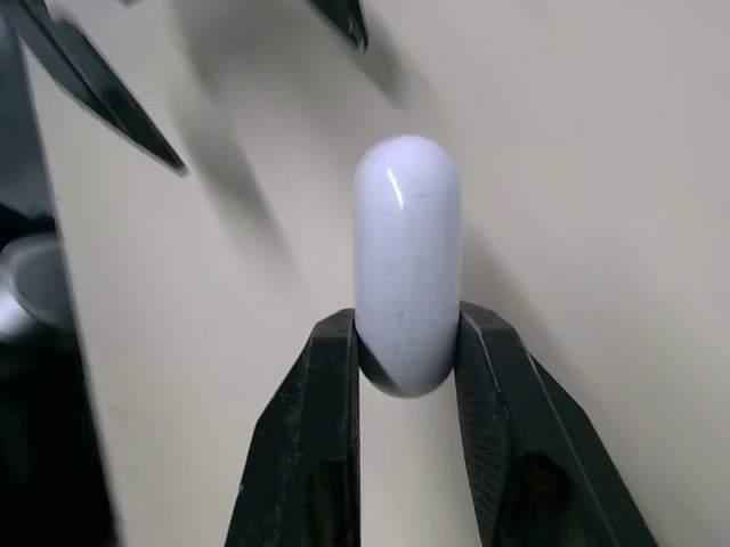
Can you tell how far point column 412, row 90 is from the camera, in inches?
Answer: 7.4in
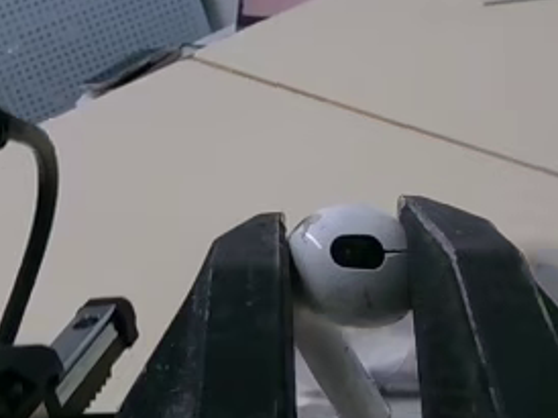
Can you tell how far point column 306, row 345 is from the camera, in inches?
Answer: 4.1in
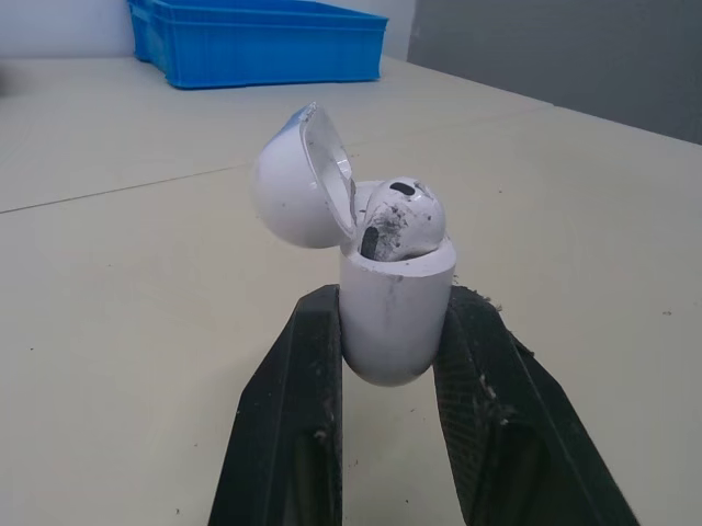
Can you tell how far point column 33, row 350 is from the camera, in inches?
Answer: 6.1in
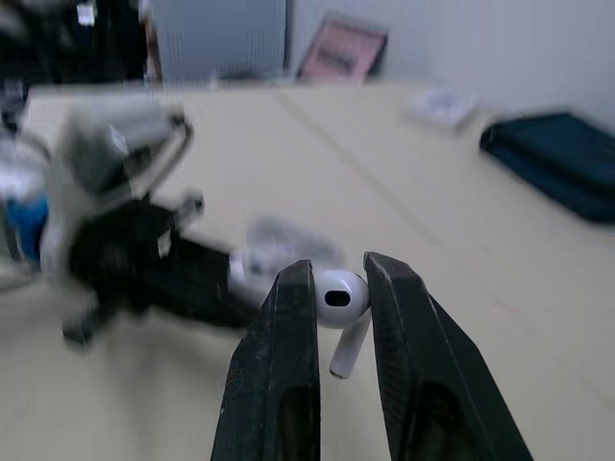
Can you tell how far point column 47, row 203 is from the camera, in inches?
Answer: 7.5in
